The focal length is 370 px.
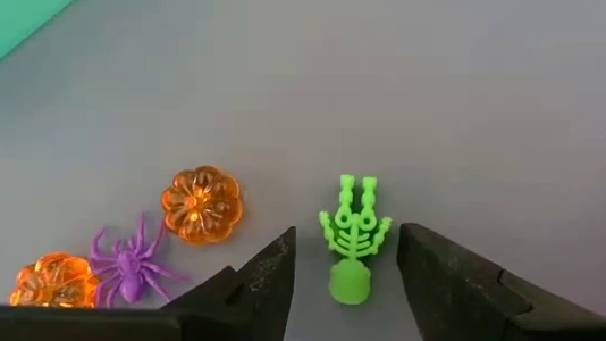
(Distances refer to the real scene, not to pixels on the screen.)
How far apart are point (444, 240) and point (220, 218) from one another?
6.1cm

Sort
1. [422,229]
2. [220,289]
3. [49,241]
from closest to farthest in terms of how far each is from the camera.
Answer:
1. [220,289]
2. [422,229]
3. [49,241]

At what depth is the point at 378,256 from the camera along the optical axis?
0.106 metres

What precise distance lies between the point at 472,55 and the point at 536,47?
1.9cm

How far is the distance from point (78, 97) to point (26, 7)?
34 millimetres

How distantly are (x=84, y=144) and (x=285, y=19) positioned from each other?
78 mm

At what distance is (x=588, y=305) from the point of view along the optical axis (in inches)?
3.86

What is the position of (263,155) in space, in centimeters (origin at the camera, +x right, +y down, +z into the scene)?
(-1.2, -0.5, 11.4)

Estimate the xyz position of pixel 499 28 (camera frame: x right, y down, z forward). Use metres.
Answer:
(0.061, -0.044, 0.112)

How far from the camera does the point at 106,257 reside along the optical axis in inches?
4.36

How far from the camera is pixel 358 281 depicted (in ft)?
0.315

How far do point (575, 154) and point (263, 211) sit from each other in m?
0.093

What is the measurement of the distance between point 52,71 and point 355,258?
4.70 inches

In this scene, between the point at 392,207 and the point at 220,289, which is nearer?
the point at 220,289

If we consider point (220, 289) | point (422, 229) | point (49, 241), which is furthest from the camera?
point (49, 241)

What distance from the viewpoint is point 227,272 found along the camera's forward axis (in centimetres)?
7.1

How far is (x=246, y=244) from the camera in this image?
11.1 cm

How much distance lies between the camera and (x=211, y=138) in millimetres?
117

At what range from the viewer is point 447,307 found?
0.247ft

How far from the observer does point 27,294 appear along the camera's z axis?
0.105 m

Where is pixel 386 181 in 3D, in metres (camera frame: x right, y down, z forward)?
(0.025, 0.003, 0.109)

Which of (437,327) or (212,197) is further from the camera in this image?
(212,197)

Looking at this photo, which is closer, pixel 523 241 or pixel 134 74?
pixel 523 241
